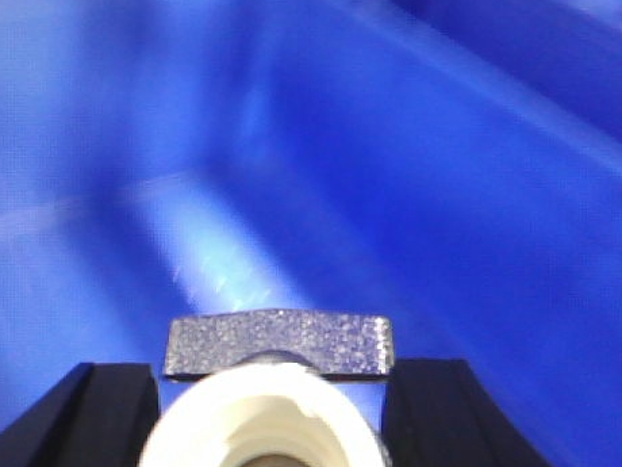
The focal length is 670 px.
How far is the surface at x=230, y=253 away from the surface at x=500, y=416? I need it in m.
0.368 m
Does the surface at x=241, y=404 lie farther from the camera than the surface at x=131, y=57?
No
Where in the image can you see a blue box? Not visible? Then just say 'can't see it'.
x=45, y=190
